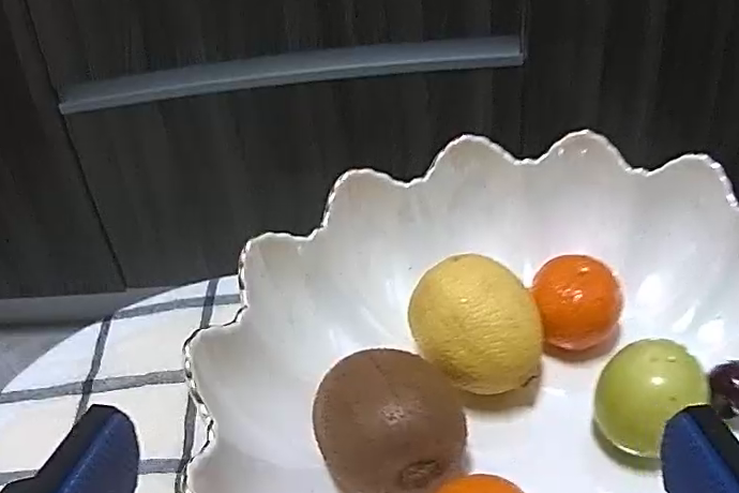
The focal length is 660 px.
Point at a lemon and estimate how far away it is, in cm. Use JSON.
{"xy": [474, 327], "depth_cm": 26.1}
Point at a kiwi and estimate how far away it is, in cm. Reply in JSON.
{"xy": [386, 418], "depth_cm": 23.0}
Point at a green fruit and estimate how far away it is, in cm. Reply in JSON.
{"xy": [648, 379], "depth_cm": 23.7}
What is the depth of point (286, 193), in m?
0.867
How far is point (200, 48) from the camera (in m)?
0.738
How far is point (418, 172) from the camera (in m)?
0.853
